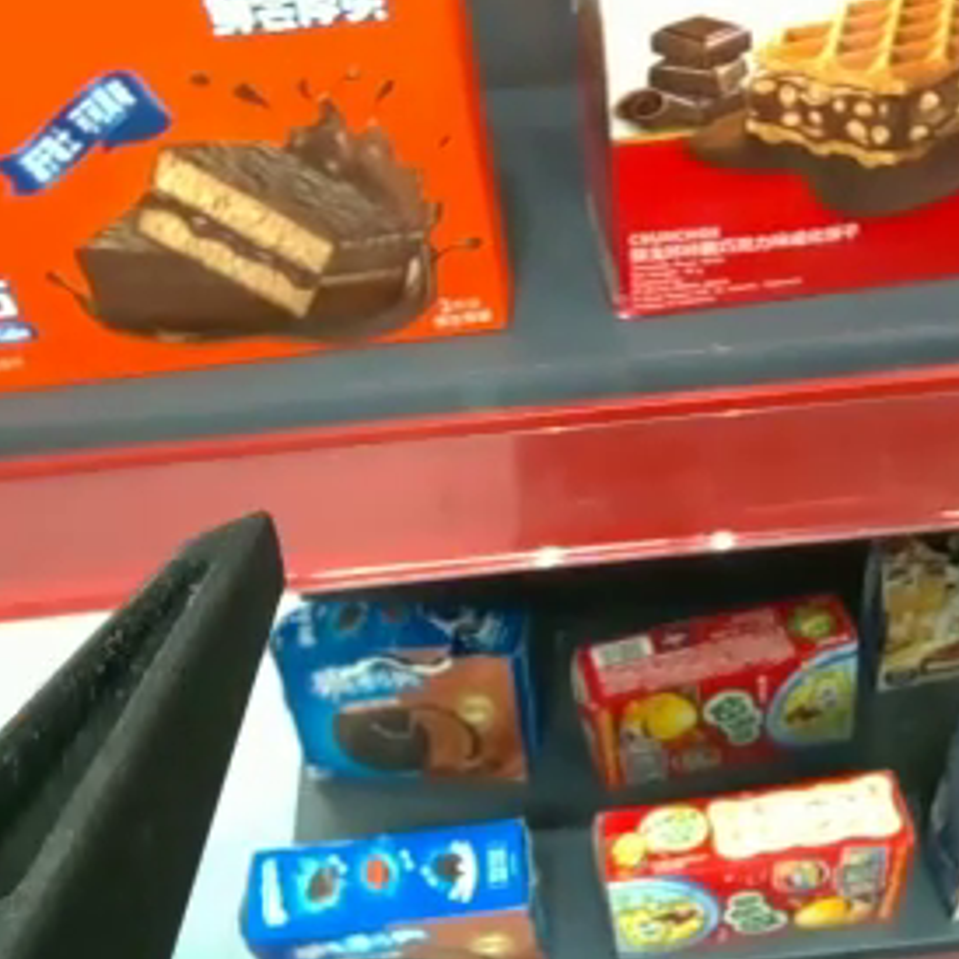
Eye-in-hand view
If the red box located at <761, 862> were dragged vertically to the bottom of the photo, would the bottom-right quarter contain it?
yes
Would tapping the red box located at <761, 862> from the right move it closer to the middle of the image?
yes
